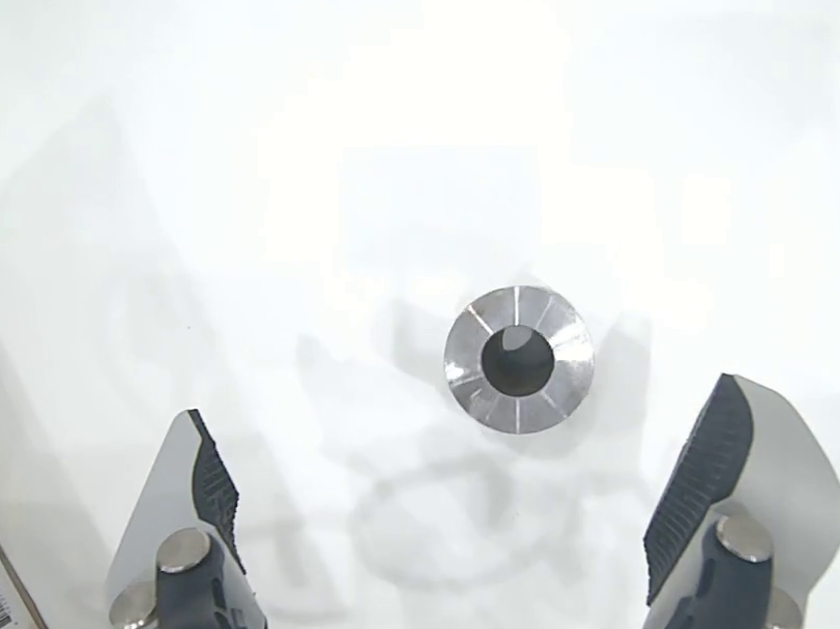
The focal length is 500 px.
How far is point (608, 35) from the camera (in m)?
0.150
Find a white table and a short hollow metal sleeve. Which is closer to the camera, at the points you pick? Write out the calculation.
White table: at (451, 73), depth ~ 16.0 cm
Short hollow metal sleeve: at (516, 357), depth ~ 12.8 cm
Depths: 12.8 < 16.0
Answer: short hollow metal sleeve
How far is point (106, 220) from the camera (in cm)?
19.1
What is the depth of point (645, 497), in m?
0.179
